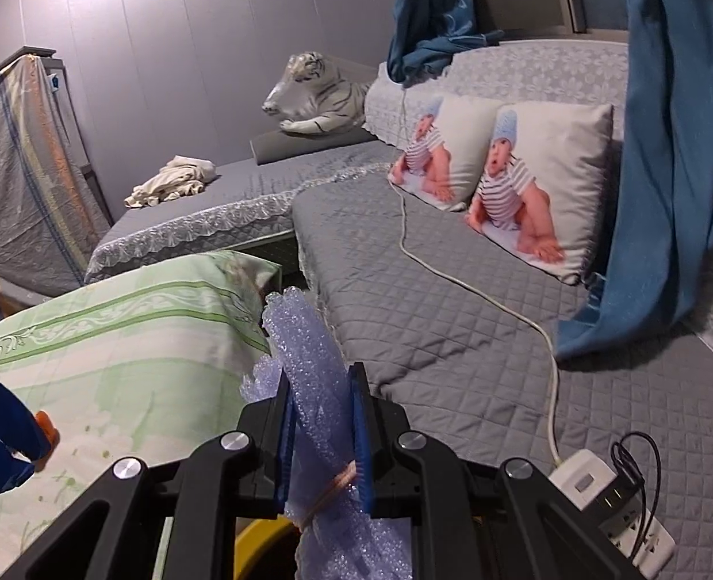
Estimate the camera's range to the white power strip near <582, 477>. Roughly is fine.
Somewhere near 29 centimetres.
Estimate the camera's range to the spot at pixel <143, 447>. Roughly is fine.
Somewhere near 28 centimetres.
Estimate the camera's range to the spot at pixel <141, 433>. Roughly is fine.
Somewhere near 30 centimetres.
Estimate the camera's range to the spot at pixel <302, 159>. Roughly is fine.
Somewhere near 180 centimetres.
